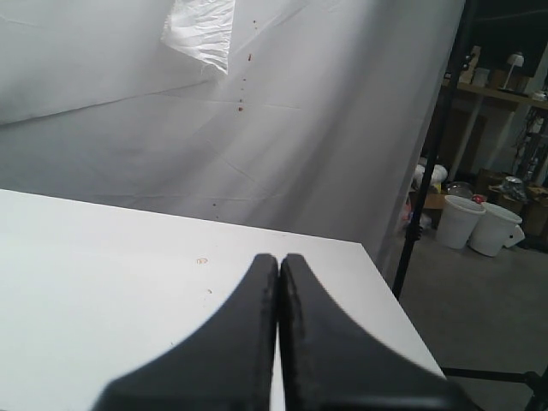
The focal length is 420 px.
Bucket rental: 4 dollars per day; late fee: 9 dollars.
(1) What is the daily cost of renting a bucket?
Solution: 4 dollars
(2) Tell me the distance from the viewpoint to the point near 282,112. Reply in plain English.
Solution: The depth of the point near 282,112 is 100.1 cm.
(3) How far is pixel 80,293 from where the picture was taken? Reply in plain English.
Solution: From where the picture was taken, pixel 80,293 is about 46.1 cm away.
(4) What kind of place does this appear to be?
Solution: It looks like a workshop or storage space with a bare floor and cluttered shelves.
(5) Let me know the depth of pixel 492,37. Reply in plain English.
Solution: The camera sees pixel 492,37 at a depth of 246.1 cm.
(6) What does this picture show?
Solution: A mostly bare white tabletop in front of a grey plastic-like sheet, with a dark gripper at the bottom edge and a cluttered storage area behind on the right.
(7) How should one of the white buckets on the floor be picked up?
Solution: By its rim, keeping it upright.
